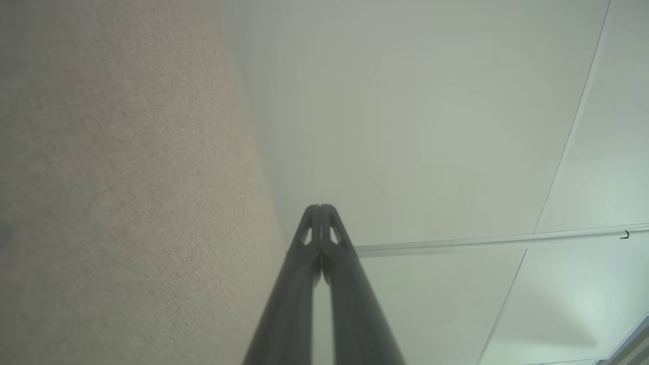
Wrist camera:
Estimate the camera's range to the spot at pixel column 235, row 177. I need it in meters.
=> The camera is 0.320m from the spot at pixel column 235, row 177.
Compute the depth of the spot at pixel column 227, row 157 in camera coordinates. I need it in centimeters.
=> The spot at pixel column 227, row 157 sits about 30.3cm away.
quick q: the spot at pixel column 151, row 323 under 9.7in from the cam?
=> yes
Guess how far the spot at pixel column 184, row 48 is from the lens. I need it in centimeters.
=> The spot at pixel column 184, row 48 sits about 23.2cm away.
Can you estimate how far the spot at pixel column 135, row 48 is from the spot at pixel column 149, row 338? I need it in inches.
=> 8.3in or so.
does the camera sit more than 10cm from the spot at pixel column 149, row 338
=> yes
